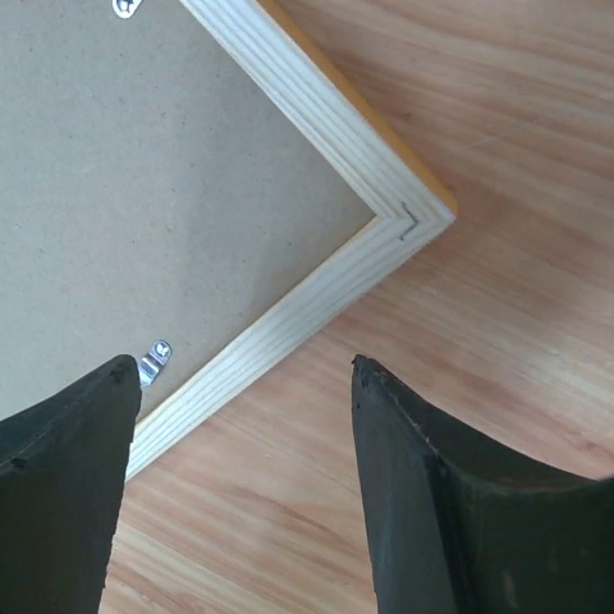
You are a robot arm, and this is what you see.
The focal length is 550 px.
**Question:** Under 3 cm from my fingertips to the metal clip seen at 163,348? Answer in JSON.
**Answer:** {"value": false}

